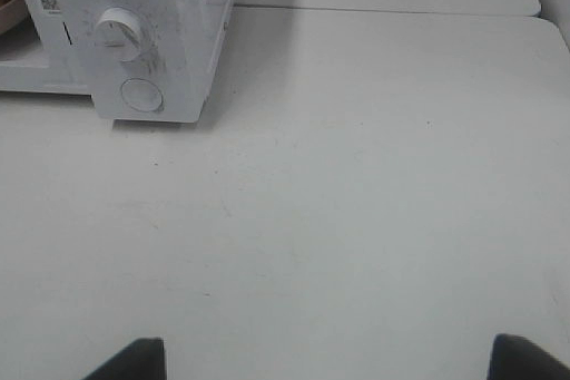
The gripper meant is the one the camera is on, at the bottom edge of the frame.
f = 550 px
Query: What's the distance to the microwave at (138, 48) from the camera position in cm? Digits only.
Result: 44.3
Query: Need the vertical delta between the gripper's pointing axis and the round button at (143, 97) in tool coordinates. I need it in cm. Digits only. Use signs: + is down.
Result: -0.7
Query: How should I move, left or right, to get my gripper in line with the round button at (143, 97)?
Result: left
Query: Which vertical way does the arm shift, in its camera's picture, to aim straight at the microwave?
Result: up
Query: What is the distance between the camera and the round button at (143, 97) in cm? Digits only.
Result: 49.9
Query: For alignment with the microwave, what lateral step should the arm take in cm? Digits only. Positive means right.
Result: -14.1
